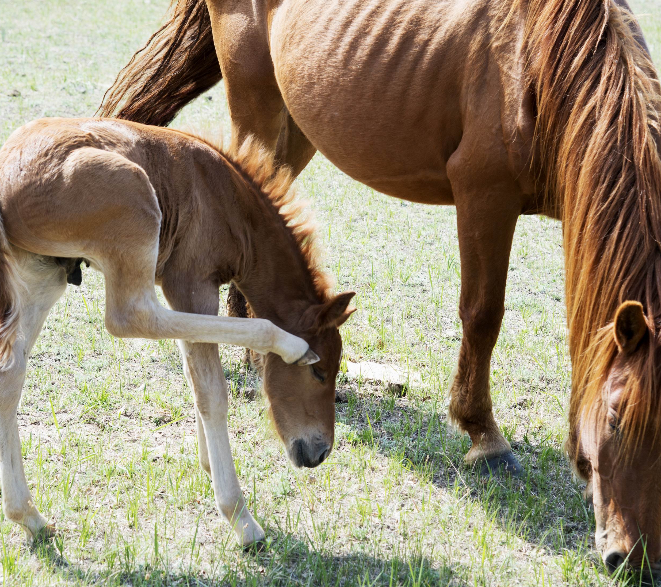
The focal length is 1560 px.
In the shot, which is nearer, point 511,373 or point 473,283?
point 473,283

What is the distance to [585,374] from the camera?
18.3 feet

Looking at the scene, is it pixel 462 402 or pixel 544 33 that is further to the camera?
pixel 462 402

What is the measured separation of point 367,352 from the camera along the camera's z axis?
9537 mm

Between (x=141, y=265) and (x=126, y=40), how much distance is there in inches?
644

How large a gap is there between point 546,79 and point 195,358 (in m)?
1.82

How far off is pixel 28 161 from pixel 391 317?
4.83 m

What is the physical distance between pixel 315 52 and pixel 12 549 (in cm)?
338

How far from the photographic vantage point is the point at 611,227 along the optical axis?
5601 mm

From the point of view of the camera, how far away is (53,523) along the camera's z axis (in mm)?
6336

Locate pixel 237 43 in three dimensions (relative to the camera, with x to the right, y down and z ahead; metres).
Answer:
(-0.56, -1.51, 9.41)

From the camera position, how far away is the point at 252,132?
9.60 meters

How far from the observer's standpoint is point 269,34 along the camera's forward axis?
916 cm

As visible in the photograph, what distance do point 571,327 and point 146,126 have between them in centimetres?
209

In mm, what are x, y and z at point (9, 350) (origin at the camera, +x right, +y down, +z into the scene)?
(-1195, 213, 5813)

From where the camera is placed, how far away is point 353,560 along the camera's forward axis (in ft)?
19.9

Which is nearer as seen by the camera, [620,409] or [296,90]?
[620,409]

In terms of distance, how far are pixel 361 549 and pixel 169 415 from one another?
2178 mm

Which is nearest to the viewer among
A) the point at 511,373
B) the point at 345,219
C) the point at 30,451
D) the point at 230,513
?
the point at 230,513

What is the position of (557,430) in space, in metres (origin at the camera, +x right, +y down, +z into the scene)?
(1.19, 0.72, 8.16)

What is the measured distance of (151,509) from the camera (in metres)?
6.58

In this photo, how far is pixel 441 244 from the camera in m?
12.4

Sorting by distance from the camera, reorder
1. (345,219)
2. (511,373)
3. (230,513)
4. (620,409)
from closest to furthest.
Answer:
(620,409) < (230,513) < (511,373) < (345,219)
